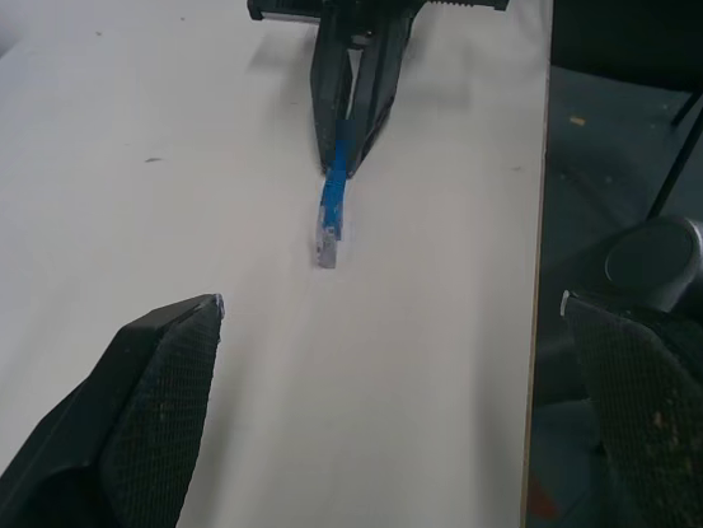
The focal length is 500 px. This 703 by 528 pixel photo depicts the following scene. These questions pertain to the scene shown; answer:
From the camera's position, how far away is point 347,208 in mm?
211

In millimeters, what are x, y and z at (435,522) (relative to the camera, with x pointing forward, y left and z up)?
(141, -24, -73)

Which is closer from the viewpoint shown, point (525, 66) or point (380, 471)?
point (380, 471)

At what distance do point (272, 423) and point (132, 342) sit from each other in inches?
3.72

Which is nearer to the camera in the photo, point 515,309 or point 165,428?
point 165,428

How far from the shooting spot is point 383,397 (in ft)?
0.535

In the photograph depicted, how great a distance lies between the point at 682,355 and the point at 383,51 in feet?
0.614

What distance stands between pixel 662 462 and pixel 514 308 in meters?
0.113

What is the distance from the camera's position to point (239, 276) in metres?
0.193

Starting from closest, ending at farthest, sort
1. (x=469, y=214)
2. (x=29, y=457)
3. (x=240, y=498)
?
(x=29, y=457)
(x=240, y=498)
(x=469, y=214)

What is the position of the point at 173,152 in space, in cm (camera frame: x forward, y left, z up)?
(23.9, 8.5, 5.3)

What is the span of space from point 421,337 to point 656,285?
23.4cm

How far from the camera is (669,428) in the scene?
0.069 meters

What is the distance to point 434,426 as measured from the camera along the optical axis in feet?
0.515

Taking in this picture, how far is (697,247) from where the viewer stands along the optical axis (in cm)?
32.0

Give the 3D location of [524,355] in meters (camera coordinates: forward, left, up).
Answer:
(0.172, -0.060, -0.032)

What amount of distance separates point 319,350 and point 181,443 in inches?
3.83

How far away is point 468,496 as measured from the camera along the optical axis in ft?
0.476

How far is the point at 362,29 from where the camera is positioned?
22.3 cm

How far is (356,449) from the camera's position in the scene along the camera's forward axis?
15.3 cm

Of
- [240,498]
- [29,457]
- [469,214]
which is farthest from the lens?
[469,214]

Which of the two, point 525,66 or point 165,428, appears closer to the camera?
point 165,428

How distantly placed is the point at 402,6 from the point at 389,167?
0.071 m
